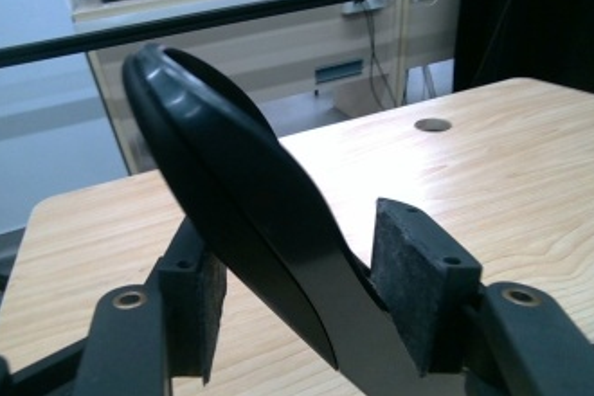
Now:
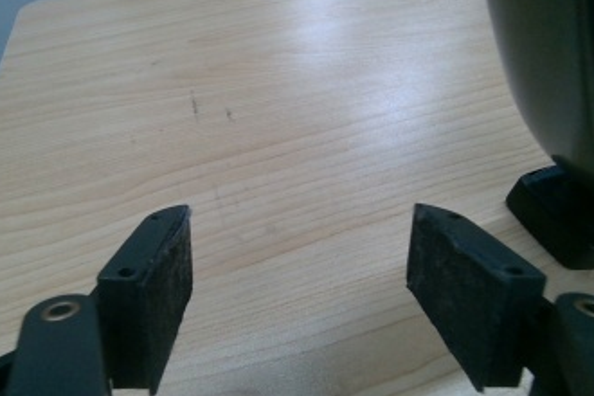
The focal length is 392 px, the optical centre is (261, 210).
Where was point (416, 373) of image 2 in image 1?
out of view
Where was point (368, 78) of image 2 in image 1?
hidden
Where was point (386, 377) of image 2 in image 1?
out of view
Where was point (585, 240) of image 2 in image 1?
out of view
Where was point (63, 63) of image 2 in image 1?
[67, 269]
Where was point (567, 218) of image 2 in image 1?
out of view
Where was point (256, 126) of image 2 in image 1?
[226, 340]
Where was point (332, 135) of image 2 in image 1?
[288, 348]
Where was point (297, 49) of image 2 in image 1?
hidden
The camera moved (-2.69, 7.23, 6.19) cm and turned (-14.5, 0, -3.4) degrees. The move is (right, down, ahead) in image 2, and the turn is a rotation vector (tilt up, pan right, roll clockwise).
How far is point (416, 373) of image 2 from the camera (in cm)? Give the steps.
In image 1: out of view, so can't triangulate
Estimated depth ≈ 14.2 cm
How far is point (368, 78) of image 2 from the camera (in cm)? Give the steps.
In image 1: hidden, so can't triangulate
Estimated depth ≈ 27.5 cm
